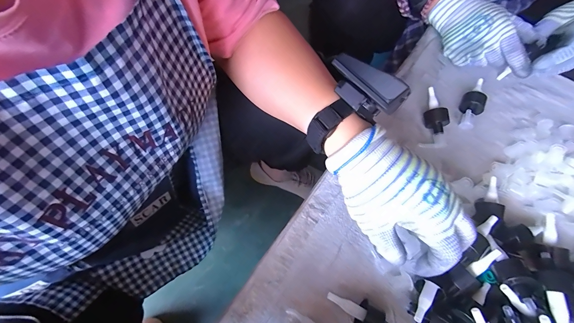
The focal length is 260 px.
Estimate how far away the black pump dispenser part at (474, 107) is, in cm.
38.4
